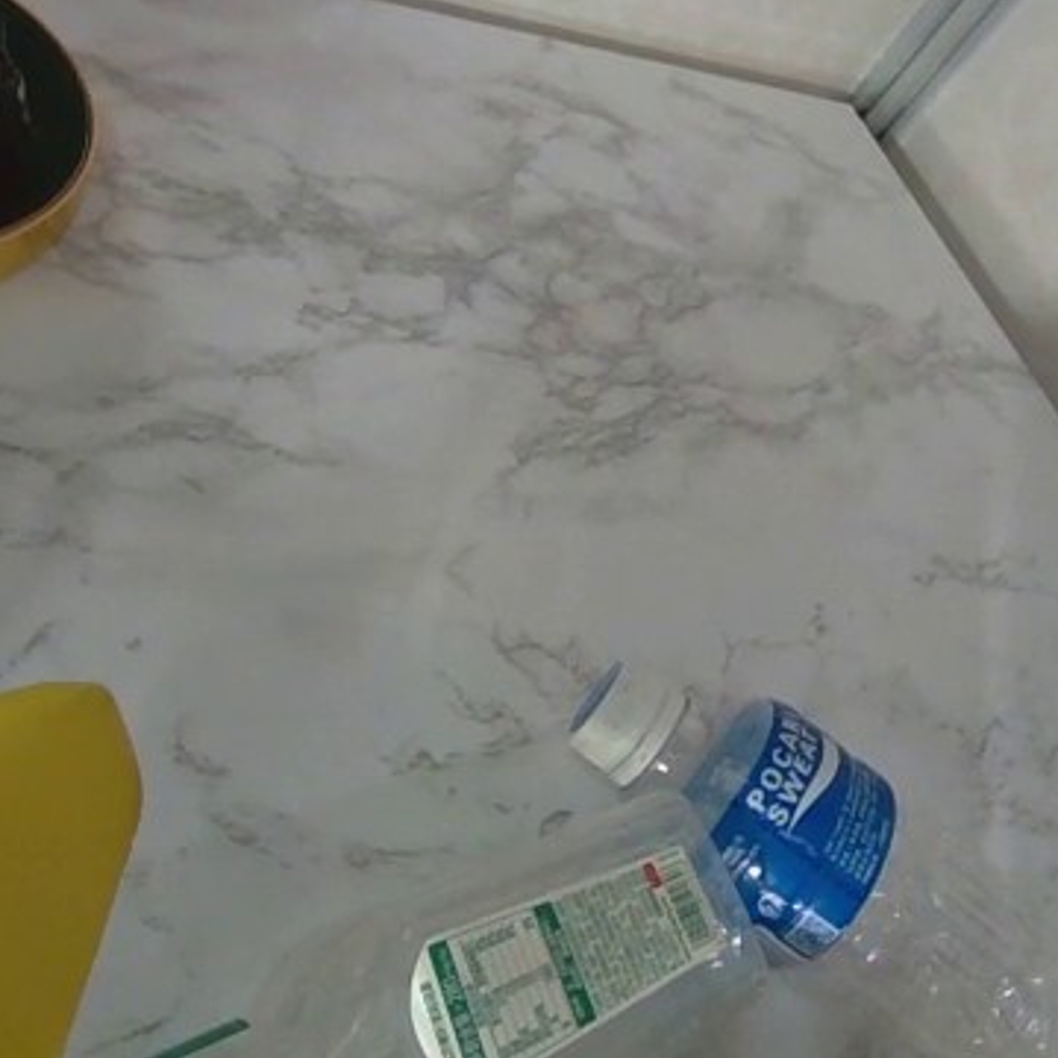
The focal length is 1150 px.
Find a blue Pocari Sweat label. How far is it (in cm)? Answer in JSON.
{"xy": [777, 824], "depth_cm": 30.7}
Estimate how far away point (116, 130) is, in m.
0.408
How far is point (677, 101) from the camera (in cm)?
65.2
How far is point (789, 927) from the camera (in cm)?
30.7
